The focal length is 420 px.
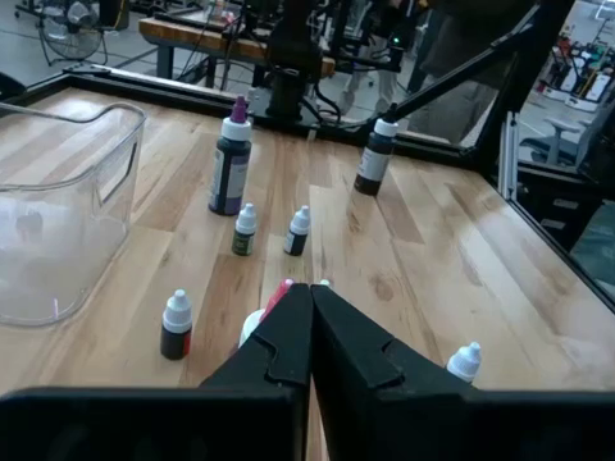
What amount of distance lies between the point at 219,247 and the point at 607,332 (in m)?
0.371

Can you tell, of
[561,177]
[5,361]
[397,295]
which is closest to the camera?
[5,361]

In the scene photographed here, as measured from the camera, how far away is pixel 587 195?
2.434 ft

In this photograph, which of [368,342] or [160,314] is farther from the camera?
[160,314]

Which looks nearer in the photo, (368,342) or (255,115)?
(368,342)

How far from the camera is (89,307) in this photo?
275 millimetres

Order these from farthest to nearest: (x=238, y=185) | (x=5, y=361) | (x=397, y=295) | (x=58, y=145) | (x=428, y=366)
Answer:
(x=58, y=145) → (x=238, y=185) → (x=397, y=295) → (x=5, y=361) → (x=428, y=366)

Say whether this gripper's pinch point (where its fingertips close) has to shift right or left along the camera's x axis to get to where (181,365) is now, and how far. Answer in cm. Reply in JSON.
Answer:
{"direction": "left", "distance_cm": 8.1}

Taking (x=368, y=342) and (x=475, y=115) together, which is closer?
(x=368, y=342)

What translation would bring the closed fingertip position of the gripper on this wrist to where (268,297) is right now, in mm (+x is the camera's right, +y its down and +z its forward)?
(-34, 34, 221)

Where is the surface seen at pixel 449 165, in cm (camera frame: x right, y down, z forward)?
(25.1, -11.5, 75.9)

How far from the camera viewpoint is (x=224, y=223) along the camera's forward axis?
0.413 meters

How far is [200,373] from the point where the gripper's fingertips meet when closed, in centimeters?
17.3

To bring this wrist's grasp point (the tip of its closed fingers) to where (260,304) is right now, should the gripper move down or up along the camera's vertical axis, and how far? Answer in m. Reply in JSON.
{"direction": "down", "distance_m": 0.037}

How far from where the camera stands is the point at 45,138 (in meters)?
0.483

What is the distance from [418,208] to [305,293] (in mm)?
487

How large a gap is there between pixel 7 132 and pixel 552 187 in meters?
0.824

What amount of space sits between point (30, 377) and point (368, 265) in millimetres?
290

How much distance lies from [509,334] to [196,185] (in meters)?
0.349

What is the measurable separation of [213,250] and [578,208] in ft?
2.227

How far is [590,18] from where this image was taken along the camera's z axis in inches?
128.22

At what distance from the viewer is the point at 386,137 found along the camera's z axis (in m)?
0.528

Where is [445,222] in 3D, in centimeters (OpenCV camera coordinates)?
(17.4, -1.0, 54.1)

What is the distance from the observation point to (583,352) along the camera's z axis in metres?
0.368

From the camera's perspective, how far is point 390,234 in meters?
0.474

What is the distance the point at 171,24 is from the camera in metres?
1.408

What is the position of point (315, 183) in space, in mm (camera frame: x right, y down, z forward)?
(10, -62, 555)
